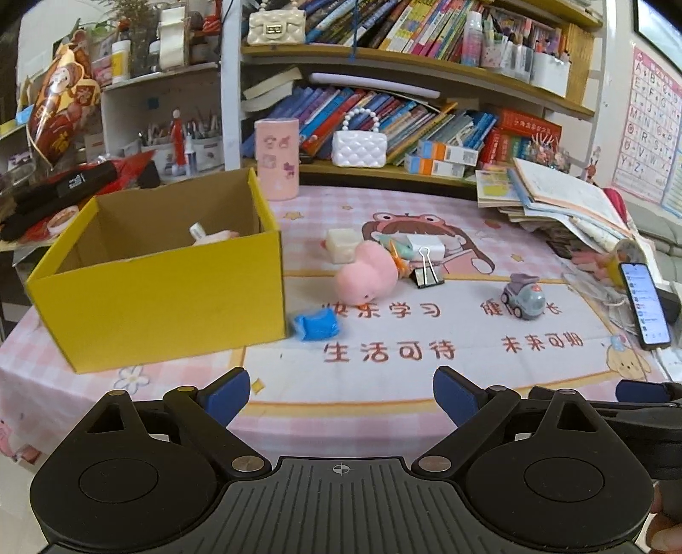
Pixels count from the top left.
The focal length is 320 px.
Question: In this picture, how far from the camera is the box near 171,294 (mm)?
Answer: Estimated at 238 mm.

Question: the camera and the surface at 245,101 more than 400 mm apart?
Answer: yes

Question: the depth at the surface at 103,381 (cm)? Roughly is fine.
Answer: Depth: 24 cm.

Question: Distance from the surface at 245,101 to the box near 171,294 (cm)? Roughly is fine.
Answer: Somewhere around 59 cm.

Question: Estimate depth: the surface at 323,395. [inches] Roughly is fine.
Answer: 10 in from the camera.

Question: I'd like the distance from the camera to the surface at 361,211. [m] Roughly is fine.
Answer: Estimated at 0.59 m.

